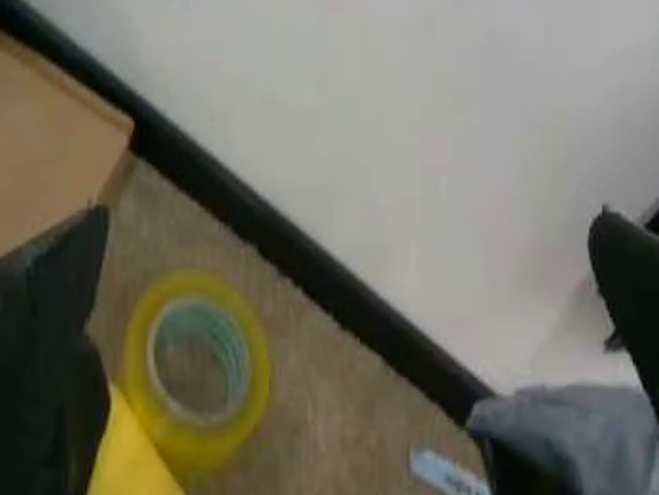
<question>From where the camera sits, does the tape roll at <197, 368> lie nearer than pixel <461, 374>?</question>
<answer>Yes</answer>
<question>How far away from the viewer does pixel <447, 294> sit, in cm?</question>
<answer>56 centimetres</answer>
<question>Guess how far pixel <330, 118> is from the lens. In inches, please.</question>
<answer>20 inches</answer>
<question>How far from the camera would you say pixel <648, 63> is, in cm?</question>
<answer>40 centimetres</answer>
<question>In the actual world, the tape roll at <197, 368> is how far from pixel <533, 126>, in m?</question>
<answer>0.30 metres</answer>
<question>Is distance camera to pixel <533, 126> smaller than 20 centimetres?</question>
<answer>No</answer>
